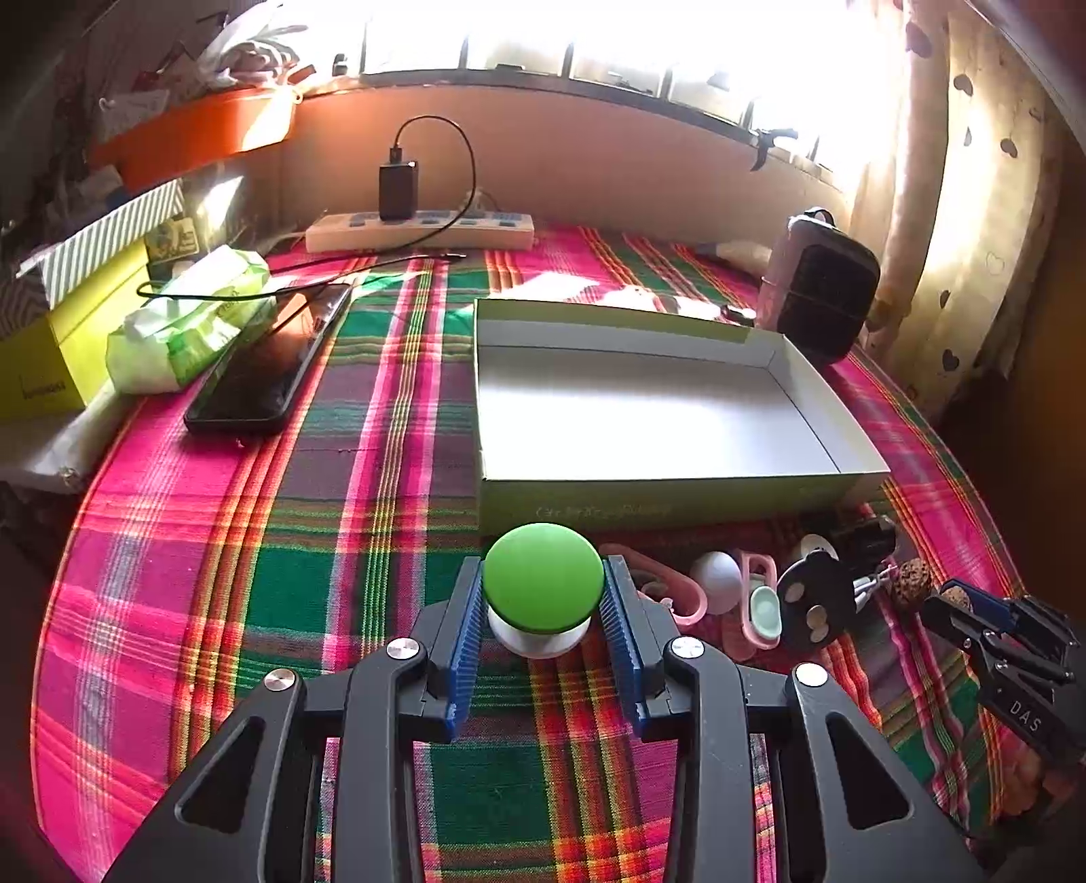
Input: From the camera's point of view, is the table located at column 204, row 578 or the green knob located at column 544, row 574 farther away?
Output: The table.
Input: Judging by the image, how wide do you think the green knob located at column 544, row 574 is?
Output: Roughly 3.2 centimeters.
Input: Estimate the distance between the camera and the open box located at column 652, row 401.
Output: Roughly 24.9 centimeters.
